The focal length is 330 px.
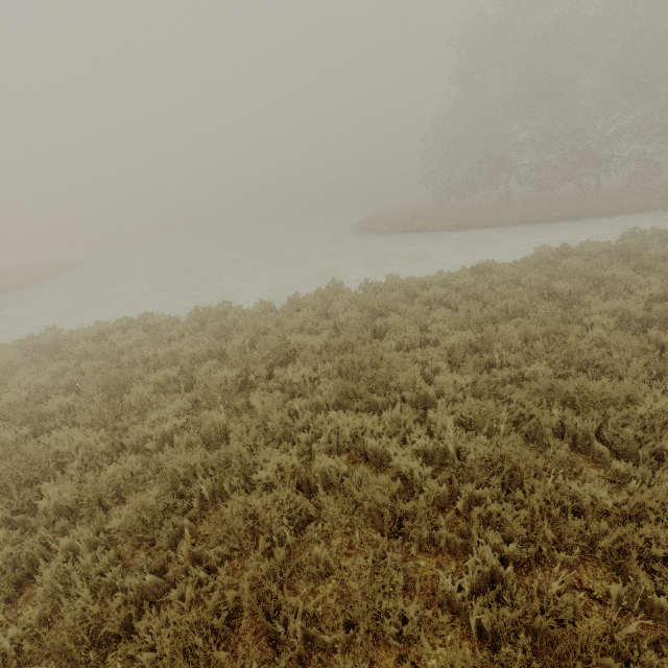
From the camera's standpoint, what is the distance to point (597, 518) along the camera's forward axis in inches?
134

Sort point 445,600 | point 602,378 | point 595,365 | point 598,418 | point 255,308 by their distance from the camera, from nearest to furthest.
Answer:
1. point 445,600
2. point 598,418
3. point 602,378
4. point 595,365
5. point 255,308

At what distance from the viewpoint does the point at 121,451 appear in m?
5.40

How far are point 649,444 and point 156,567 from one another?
5.59 m

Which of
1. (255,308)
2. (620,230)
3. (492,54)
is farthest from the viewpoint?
(492,54)

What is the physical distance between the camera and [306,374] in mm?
6203

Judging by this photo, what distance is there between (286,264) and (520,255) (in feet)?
42.4

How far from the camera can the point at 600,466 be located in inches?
161

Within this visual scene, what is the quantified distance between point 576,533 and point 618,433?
198cm

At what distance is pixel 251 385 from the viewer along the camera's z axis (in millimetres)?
6914

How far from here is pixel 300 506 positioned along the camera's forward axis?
149 inches

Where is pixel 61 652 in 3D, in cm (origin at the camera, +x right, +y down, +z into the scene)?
(-208, 243, 254)

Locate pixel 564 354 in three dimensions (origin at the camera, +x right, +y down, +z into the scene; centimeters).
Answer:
(406, 36, 589)

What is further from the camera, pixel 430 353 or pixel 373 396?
pixel 430 353

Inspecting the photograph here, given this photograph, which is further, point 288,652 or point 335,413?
point 335,413

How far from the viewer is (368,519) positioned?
3.62 meters

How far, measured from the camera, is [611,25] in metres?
24.1

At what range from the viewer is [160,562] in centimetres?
337

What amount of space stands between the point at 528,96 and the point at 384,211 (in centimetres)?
1994
